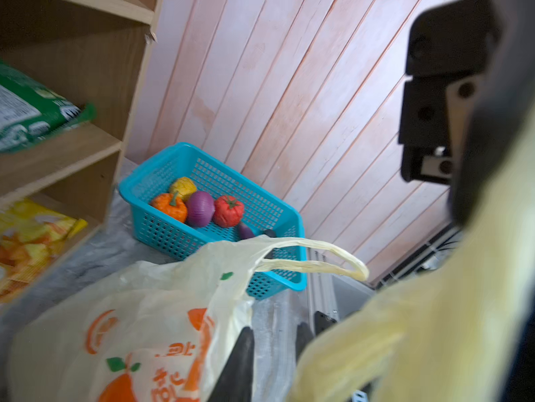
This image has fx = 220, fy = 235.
- Would lining up on the green snack packet at <12, 112> mean heading right?
Options: No | Yes
- No
- Would the gripper still be short of the green snack packet at <12, 112> after advancing 10 inches in the direction it points?
Options: Yes | No
- No
